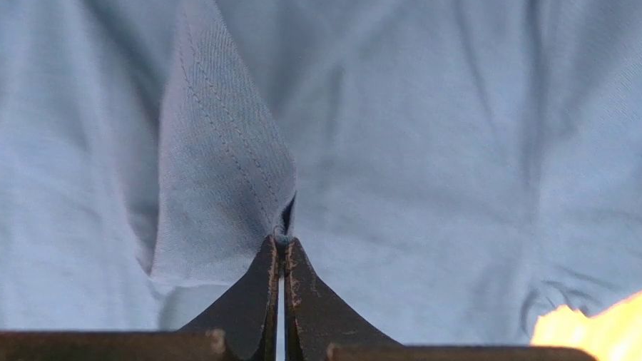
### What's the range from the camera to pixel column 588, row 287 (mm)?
226 mm from the camera.

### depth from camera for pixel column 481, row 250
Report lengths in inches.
About 8.8 in from the camera.

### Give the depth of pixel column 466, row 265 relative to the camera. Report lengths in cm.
22.8 cm.

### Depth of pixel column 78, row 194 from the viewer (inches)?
About 9.2 in from the camera.

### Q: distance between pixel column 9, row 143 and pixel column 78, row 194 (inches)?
1.7 in or so.

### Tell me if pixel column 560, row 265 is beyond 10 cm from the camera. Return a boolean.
True

